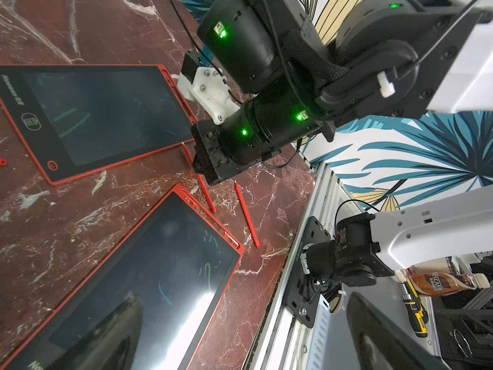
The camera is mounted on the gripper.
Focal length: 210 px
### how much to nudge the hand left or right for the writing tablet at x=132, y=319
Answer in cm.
Probably 5 cm to the left.

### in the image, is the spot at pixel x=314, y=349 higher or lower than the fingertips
The spot at pixel x=314, y=349 is lower in the image.

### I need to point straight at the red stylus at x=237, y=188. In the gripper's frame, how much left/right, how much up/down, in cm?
Shift 1 cm to the left and 9 cm down.

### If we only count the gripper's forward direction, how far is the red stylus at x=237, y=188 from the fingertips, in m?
0.27 m ahead.

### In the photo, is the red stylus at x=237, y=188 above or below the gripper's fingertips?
In the photo, the red stylus at x=237, y=188 is above the gripper's fingertips.

